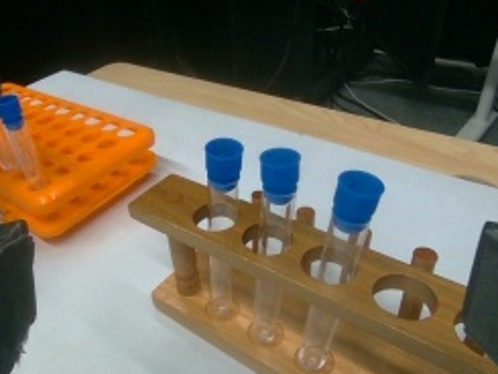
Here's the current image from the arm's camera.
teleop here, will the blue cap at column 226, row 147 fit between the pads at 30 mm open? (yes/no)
yes
